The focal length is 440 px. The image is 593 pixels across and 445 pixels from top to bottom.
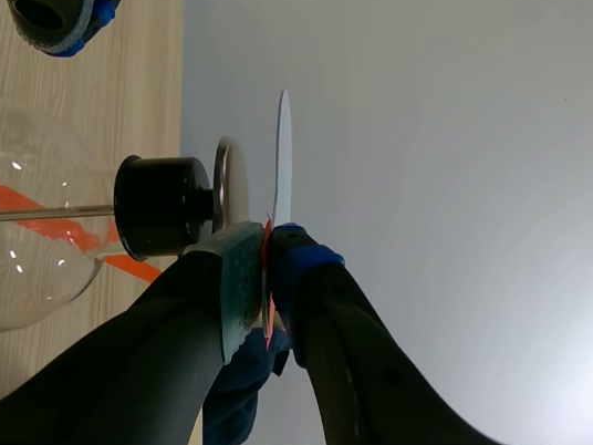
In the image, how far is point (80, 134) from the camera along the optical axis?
0.37 meters

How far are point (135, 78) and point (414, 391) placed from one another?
512 mm

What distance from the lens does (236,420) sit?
0.67 m

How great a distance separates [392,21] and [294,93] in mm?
254

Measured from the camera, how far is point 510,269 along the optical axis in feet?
3.76

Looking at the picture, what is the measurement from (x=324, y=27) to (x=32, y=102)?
73.3cm

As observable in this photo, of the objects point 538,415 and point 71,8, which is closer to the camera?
point 71,8

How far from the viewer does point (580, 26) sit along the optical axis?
2.969 feet

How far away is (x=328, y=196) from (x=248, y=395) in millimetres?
556

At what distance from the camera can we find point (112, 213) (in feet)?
0.53

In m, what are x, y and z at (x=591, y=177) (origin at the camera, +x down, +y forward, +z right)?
(-0.110, 1.033, 0.723)

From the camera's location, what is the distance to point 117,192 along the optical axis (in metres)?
0.15

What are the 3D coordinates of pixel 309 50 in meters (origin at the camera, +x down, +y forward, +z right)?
(-0.370, 0.933, 0.028)

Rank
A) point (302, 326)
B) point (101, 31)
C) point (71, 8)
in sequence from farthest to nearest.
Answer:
point (101, 31) > point (71, 8) > point (302, 326)

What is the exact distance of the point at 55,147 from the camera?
0.33 meters

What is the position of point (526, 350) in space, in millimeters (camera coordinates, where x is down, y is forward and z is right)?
(384, 1268, 690)

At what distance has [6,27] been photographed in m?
0.28

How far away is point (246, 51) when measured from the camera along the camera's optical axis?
0.93 meters

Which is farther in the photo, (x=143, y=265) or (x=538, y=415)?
(x=538, y=415)

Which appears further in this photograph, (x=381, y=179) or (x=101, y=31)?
(x=381, y=179)

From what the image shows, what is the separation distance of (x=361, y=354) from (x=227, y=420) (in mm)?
661

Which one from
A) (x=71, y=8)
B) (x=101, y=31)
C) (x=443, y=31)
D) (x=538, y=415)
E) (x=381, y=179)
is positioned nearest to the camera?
(x=71, y=8)

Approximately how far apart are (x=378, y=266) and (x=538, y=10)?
2.246 ft
